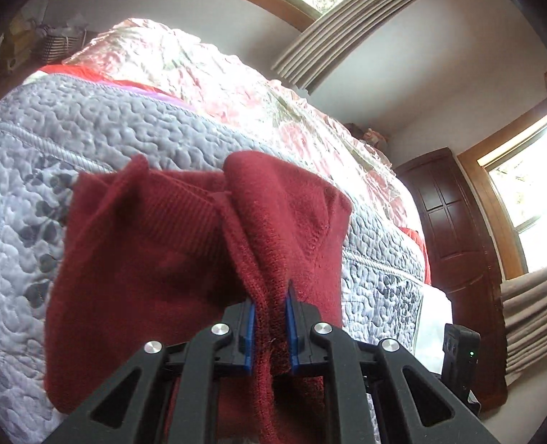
Tell me if the dark red knitted garment at (155,258) is farther away than the spot at pixel (414,307).
No.

Compute the depth of the spot at pixel (415,277) in camera coordinates. Roughly is fine. Don't use digits.
Forty-seven centimetres.

For this photo, is the pink floral blanket at (205,75) or the spot at pixel (425,245) closer to the camera?
The pink floral blanket at (205,75).

the depth at the dark wooden cabinet at (450,222)? Roughly is fine. Don't use digits.
One hundred six centimetres.

Measure how far the spot at pixel (245,350) and the pink floral blanket at (205,75) are from each other. Roughly is fine. Don't use digits.
Ninety-five centimetres.

Tell me how far into the scene the spot at pixel (153,177) sits, measured from the camera. Roughly is fine. Don't use digits.
Twenty-two centimetres.

What is the depth value of the spot at pixel (197,150)? Roughly is fine. Don't use digits.
Twenty-seven centimetres.

Estimate the real-world distance between the spot at pixel (153,177) and the dark wooden cabinet at (450,222). Roughly is fine. Don't use digits.
One hundred fifty centimetres.

